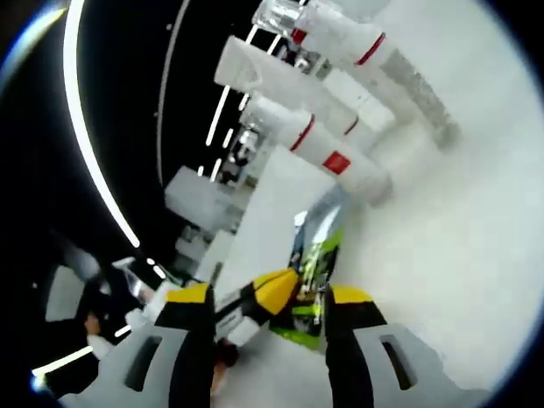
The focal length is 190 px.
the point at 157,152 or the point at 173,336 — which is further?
the point at 157,152

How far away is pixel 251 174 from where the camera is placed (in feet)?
10.90

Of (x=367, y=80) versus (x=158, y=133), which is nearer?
(x=367, y=80)

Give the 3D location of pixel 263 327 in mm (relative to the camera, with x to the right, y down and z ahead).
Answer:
(-12, 163, 207)

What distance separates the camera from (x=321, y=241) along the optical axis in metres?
0.20

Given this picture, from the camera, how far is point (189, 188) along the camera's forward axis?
13.808 feet

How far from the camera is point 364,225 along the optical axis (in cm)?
15.0

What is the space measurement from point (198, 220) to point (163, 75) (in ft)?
10.29

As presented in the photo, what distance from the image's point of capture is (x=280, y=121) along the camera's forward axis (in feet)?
0.35

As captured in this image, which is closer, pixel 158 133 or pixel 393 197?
pixel 393 197

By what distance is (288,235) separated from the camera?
11.76 inches

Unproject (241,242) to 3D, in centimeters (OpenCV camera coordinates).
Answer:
(-10.6, 13.5, 62.7)

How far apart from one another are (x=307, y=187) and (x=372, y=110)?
17.7 cm

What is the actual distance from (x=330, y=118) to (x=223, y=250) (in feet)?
7.13

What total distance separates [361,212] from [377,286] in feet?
0.26

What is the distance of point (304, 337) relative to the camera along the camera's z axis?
0.13 metres

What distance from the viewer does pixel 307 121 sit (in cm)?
10.4
